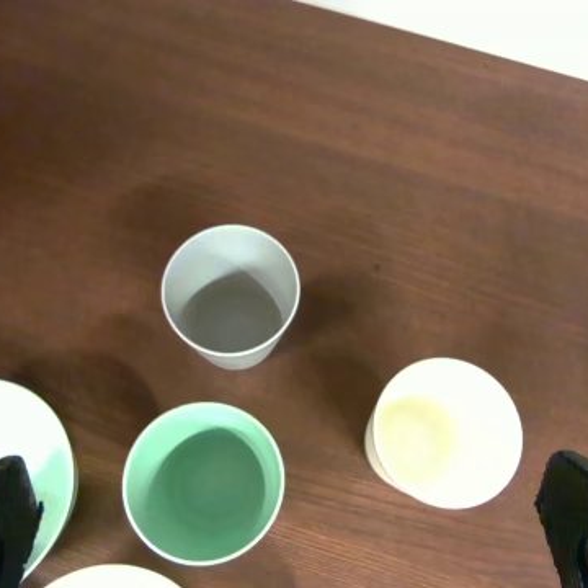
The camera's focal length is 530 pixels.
In the approach direction, what's the distance between the fingertips and the green cup at pixel (203, 481) (meters)?

0.176 metres

how far forward must the claw go to be level with the white cup at pixel (443, 433)
(in meters)

0.201 metres

In this wrist-cam shot, is the white cup at pixel (443, 433) right of the fingers?

Yes

Where does the green cup at pixel (203, 481) sit, left or right, with respect to the gripper?

Left

